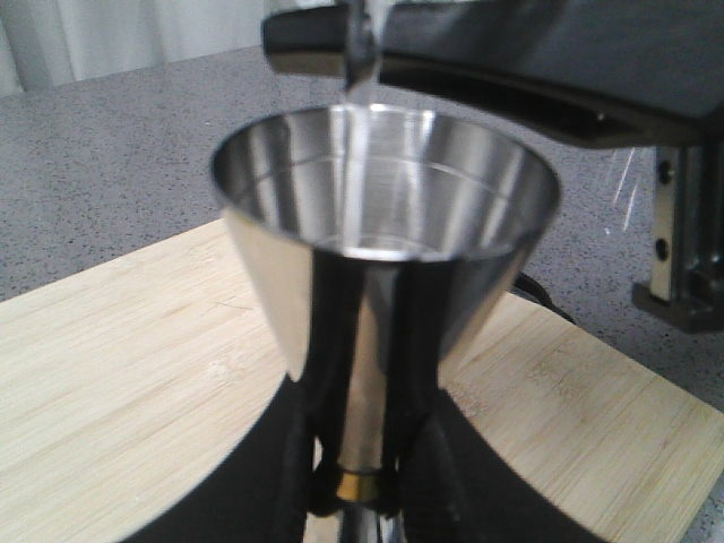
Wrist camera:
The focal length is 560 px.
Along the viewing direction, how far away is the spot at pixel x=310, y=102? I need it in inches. 21.7 inches
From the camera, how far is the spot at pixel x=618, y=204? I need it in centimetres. 41.9 centimetres
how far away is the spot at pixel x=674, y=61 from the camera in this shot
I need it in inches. 3.1 inches
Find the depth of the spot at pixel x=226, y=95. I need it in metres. 0.553 metres
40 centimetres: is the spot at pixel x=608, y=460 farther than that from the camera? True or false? false
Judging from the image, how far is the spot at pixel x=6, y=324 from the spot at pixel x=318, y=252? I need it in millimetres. 260 millimetres
